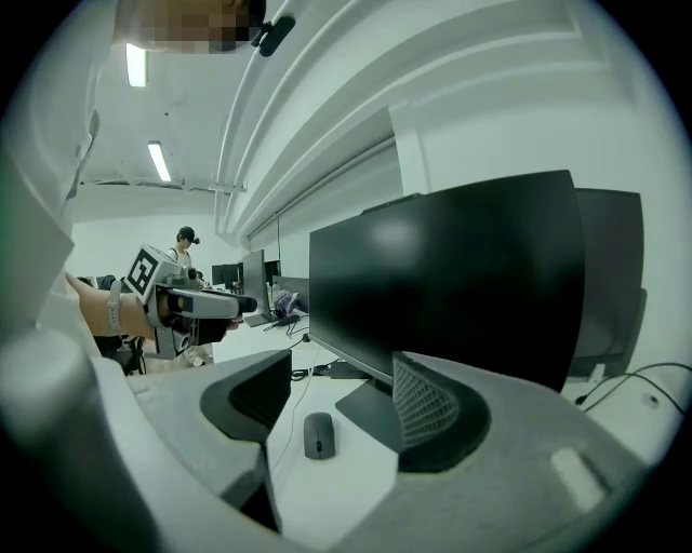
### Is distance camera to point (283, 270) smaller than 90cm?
no

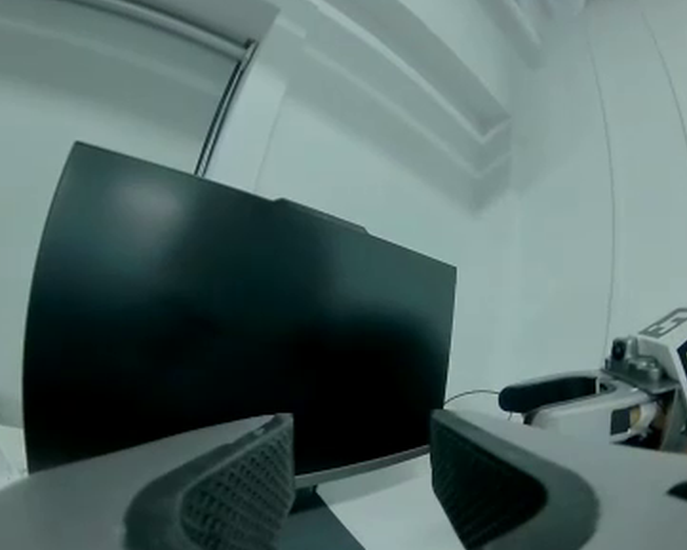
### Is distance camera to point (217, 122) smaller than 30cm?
no

